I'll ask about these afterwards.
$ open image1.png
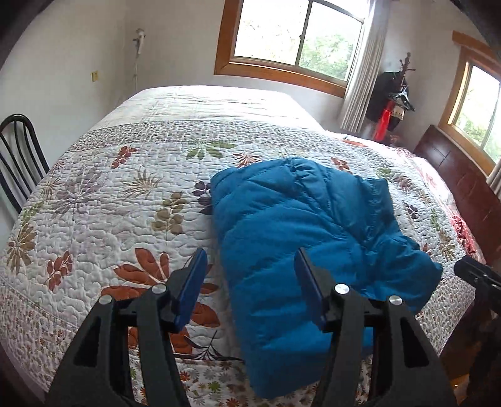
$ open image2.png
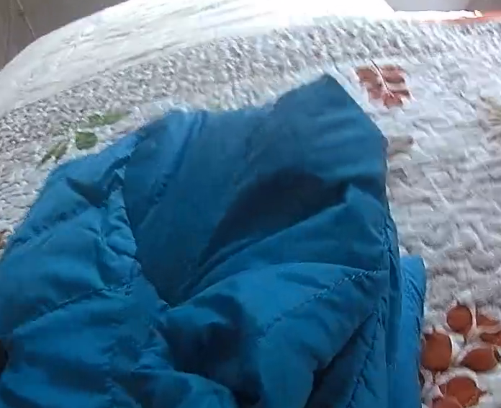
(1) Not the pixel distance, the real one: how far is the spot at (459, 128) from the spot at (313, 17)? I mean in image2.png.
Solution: around 40 cm
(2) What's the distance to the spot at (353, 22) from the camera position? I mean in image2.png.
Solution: around 60 cm
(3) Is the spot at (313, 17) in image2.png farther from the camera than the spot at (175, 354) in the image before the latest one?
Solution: yes
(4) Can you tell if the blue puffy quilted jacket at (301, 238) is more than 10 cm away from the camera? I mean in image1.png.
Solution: yes
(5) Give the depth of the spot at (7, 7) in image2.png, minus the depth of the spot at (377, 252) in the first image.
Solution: 155 cm
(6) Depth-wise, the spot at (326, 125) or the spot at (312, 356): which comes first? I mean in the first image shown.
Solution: the spot at (312, 356)
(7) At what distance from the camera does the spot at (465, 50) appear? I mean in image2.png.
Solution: around 50 cm
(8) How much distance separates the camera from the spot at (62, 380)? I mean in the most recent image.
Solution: around 14 cm
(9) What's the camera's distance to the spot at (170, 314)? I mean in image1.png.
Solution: around 6 cm
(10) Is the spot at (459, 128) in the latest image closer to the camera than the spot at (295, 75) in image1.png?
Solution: yes
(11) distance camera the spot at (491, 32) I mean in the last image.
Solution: around 57 cm
